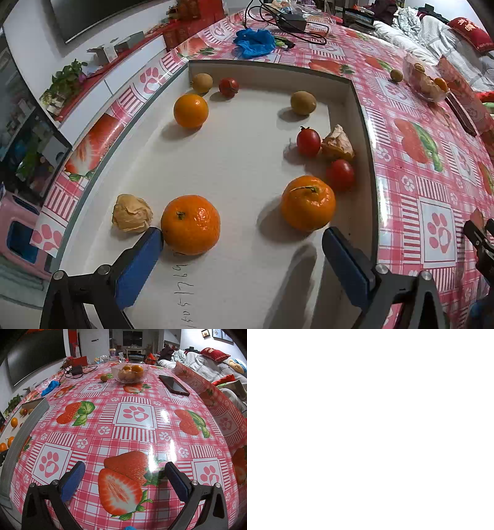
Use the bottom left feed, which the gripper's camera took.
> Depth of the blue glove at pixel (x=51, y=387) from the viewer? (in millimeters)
Roughly 290 millimeters.
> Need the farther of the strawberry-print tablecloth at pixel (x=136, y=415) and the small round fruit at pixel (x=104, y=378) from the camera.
The small round fruit.
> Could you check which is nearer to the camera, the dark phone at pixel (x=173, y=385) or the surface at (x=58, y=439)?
The surface at (x=58, y=439).
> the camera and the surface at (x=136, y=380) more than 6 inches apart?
Yes.
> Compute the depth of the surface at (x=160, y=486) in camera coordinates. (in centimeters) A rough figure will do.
Roughly 9 centimeters.
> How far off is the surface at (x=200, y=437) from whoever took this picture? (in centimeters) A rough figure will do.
Roughly 14 centimeters.
